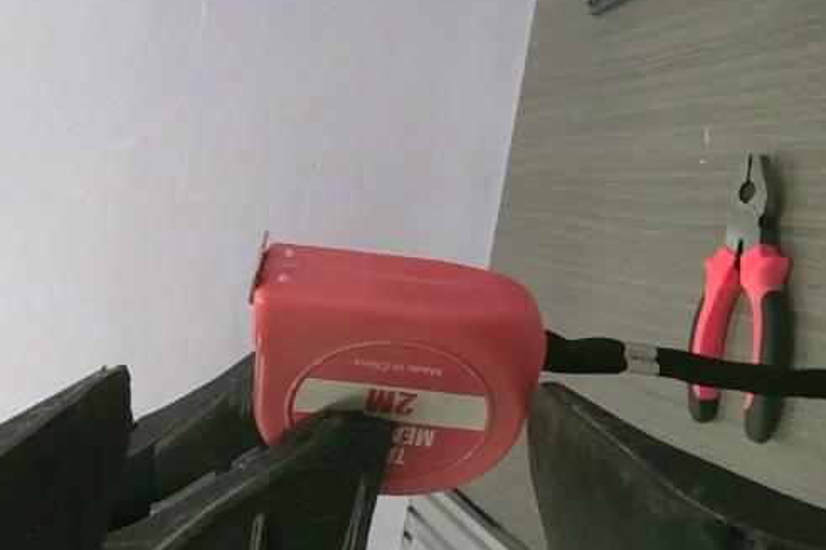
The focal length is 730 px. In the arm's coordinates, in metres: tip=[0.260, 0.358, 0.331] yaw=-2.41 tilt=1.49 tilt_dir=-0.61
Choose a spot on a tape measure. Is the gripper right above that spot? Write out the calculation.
Tape measure: pixel (397, 337)
Spot straight below the gripper: (325, 395)
Gap right in the image ~ 0.018 m
Gap up in the image ~ 0.007 m
Image right, in the arm's axes = (cos(yaw), sin(yaw)) = (cos(-2.41), sin(-2.41)) = (-0.744, -0.668)
Image up, in the arm's axes = (-sin(yaw), cos(yaw)) = (0.668, -0.744)
Move = gap right * image right + gap up * image up = 0.018 * (-0.744, -0.668) + 0.007 * (0.668, -0.744) = (-0.009, -0.017) m
Target = tip + move = (0.260, 0.358) + (-0.009, -0.017) = (0.251, 0.341) m
Length of the move = sqrt((-0.009)**2 + (-0.017)**2) = 0.019 m
Lined up (within 0.02 m)? 0.019 < 0.02, so yes
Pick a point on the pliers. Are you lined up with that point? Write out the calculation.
Pliers: pixel (749, 268)
Spot straight below the gripper: (325, 395)
Gap right in the image ~ -0.122 m (measured in the arm's xy plane; from this camera angle, the point appears right of the landing spot)
Gap up in the image ~ 0.147 m
Image right, in the arm's axes = (cos(yaw), sin(yaw)) = (cos(-2.41), sin(-2.41)) = (-0.744, -0.668)
Image up, in the arm's axes = (-sin(yaw), cos(yaw)) = (0.668, -0.744)
Move = gap right * image right + gap up * image up = -0.122 * (-0.744, -0.668) + 0.147 * (0.668, -0.744) = (0.189, -0.028) m
Target = tip + move = (0.260, 0.358) + (0.189, -0.028) = (0.449, 0.330) m
Length of the move = sqrt(0.189**2 + (-0.028)**2) = 0.191 m
Lined up (within 0.02 m)? 0.191 >= 0.02, so no
